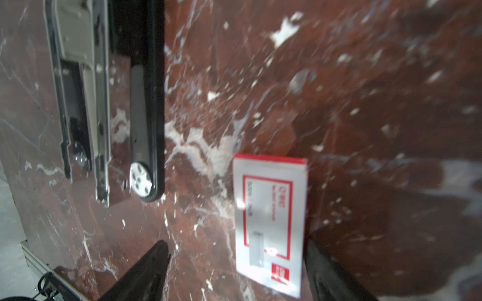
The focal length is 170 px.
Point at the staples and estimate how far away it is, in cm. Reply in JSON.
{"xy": [271, 221], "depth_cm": 9.3}
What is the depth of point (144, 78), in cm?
12.0
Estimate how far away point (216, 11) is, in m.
0.10
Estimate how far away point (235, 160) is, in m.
0.10
